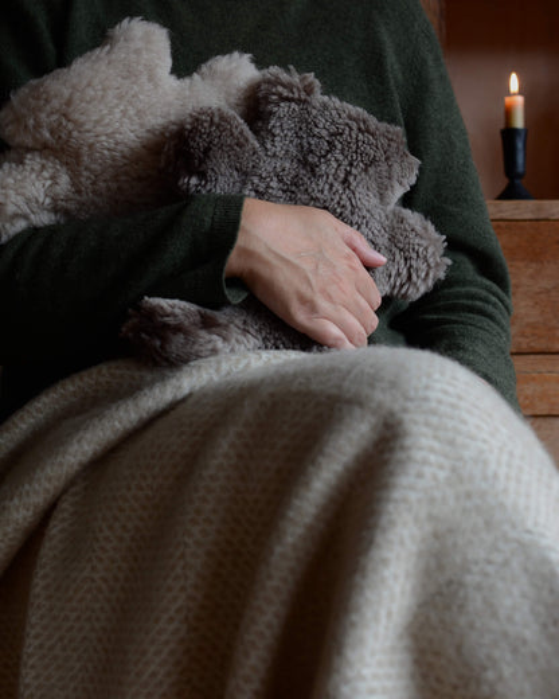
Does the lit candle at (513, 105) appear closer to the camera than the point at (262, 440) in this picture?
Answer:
Nope
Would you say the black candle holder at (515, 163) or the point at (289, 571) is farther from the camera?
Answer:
The black candle holder at (515, 163)
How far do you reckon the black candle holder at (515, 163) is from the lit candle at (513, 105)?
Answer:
2.6 in
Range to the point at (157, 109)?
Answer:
28.0 in
